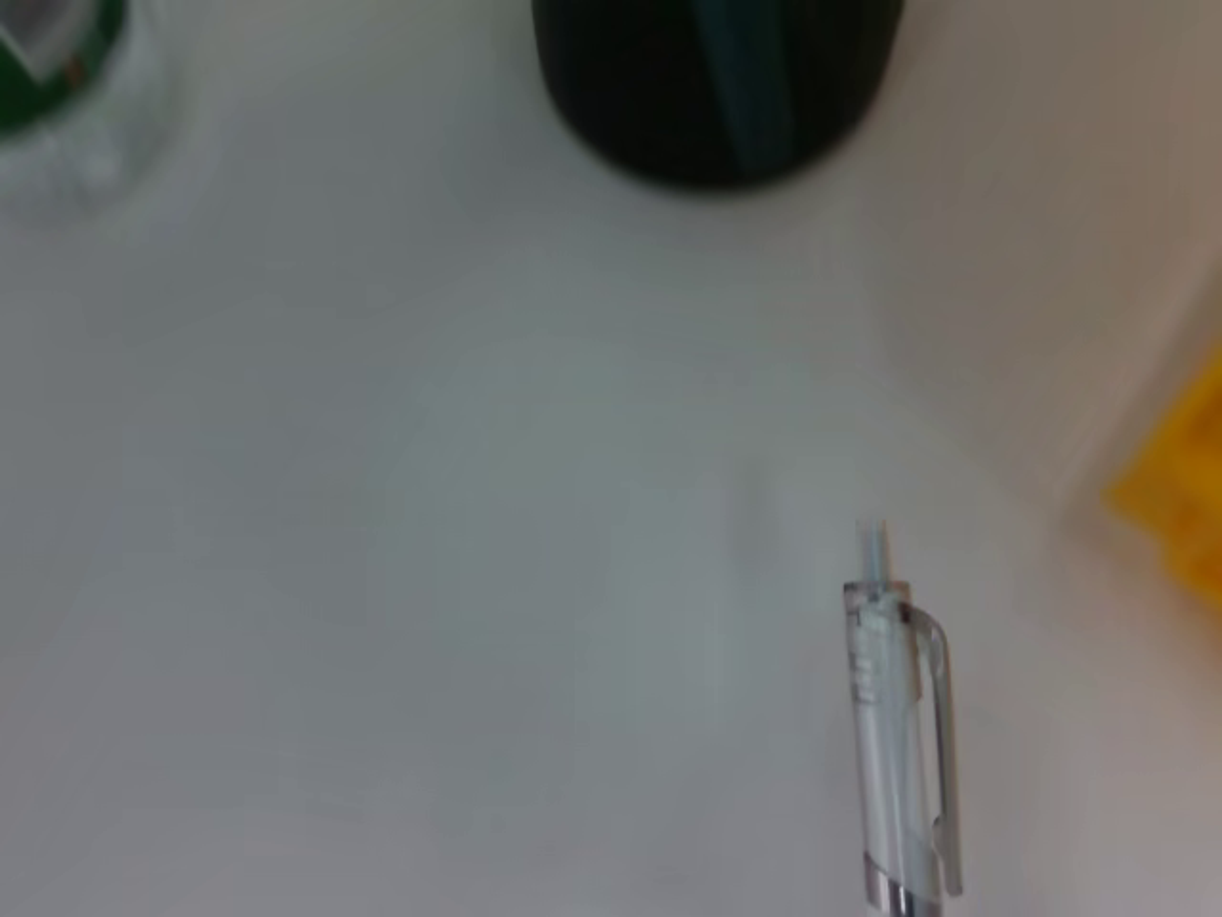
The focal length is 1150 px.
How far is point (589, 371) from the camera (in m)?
0.251
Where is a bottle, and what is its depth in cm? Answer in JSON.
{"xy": [707, 94], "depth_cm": 23.5}
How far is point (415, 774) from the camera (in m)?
0.230
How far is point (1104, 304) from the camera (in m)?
0.251
